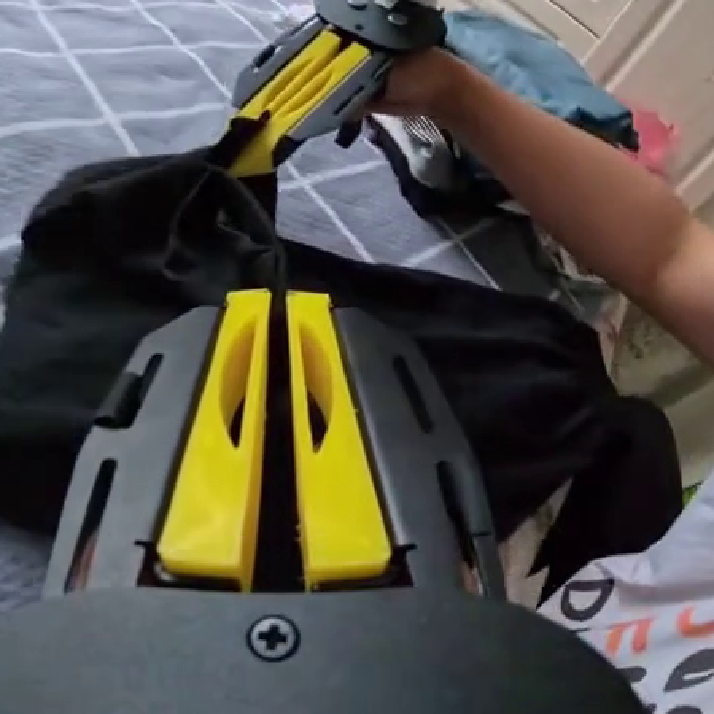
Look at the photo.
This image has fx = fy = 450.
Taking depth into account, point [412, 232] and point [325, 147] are 18 centimetres apart.
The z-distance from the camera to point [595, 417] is 54 centimetres.
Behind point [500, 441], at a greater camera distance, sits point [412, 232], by 14 centimetres.
